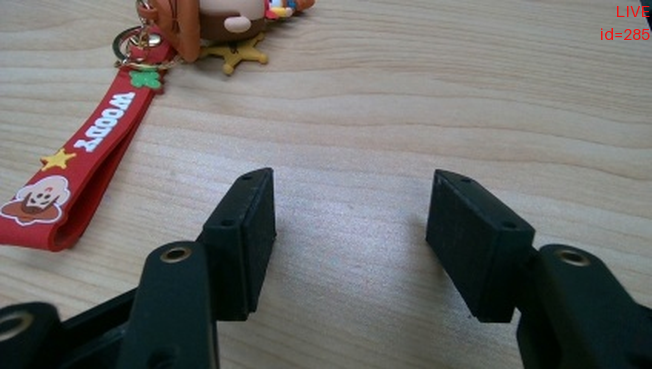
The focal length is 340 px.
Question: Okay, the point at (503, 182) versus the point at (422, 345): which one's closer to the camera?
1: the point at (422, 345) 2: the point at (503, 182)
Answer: 1: the point at (422, 345)

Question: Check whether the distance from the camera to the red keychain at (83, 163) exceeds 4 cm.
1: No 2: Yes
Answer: 2: Yes

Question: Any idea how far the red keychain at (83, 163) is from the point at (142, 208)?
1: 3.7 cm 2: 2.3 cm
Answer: 2: 2.3 cm

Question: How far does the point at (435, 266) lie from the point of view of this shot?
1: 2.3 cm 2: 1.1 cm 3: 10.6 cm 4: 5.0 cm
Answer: 3: 10.6 cm

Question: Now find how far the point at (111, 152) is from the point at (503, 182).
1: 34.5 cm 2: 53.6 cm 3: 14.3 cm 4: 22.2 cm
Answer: 3: 14.3 cm

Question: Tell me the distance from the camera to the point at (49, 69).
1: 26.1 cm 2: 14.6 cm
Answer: 2: 14.6 cm

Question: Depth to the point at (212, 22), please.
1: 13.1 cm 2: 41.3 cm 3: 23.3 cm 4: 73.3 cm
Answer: 1: 13.1 cm

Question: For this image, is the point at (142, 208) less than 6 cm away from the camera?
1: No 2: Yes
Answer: 1: No

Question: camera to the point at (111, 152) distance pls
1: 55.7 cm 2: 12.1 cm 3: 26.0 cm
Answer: 2: 12.1 cm

